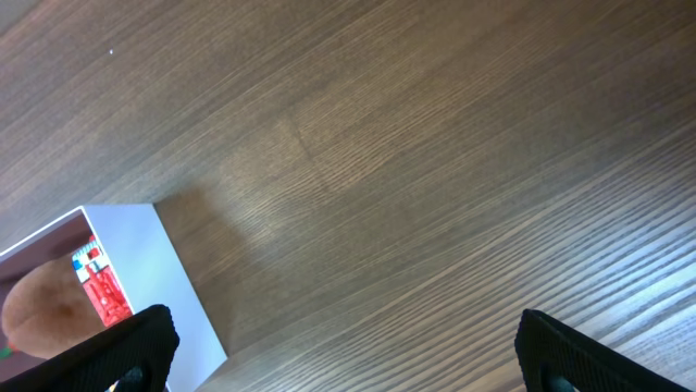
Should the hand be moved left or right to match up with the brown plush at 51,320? left
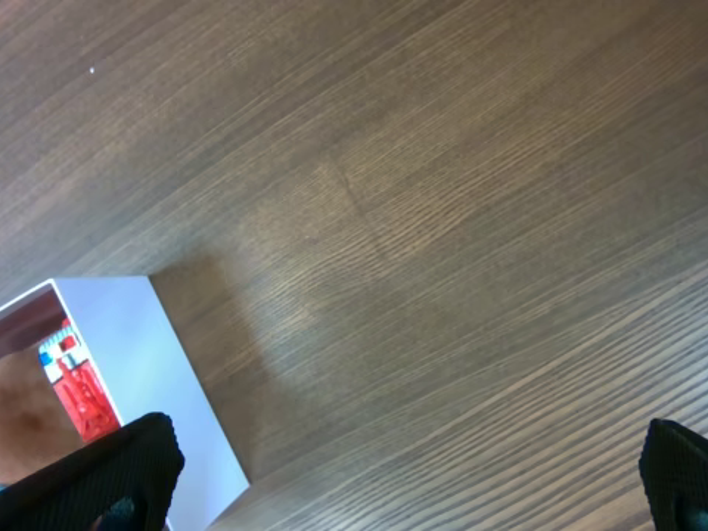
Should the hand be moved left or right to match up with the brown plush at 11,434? left
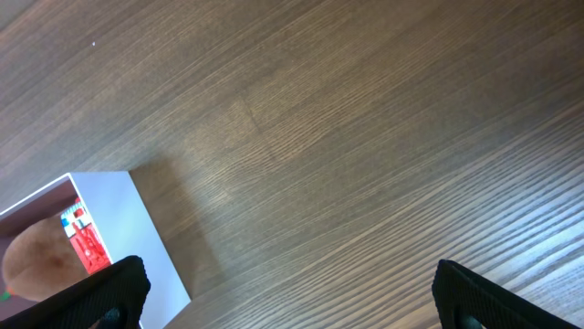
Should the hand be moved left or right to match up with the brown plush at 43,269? left
